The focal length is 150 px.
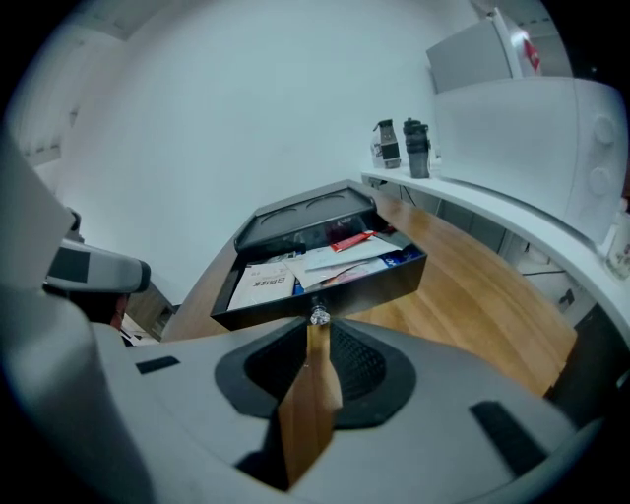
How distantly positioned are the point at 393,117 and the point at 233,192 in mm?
1062

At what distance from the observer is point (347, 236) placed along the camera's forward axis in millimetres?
240

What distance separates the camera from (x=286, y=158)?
758 millimetres

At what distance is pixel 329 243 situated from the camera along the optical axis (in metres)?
0.244

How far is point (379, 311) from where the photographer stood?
0.151 meters

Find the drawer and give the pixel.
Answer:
(324, 286)

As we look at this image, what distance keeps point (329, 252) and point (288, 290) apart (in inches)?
3.09

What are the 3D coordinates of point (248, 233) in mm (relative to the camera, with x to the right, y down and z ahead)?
(-132, -25, 273)

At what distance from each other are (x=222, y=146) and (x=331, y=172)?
653mm

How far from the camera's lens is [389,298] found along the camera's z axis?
0.504 ft

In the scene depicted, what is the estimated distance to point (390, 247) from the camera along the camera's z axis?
0.581 feet

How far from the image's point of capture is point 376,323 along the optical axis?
141 mm

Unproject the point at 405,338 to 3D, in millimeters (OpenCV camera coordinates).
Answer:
(46, 47, 63)

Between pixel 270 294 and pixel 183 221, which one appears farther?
pixel 183 221

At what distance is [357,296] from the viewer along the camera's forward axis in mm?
143

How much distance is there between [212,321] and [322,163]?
0.862 meters

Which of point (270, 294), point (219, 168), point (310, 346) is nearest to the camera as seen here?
point (310, 346)

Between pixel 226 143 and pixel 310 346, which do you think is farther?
pixel 226 143
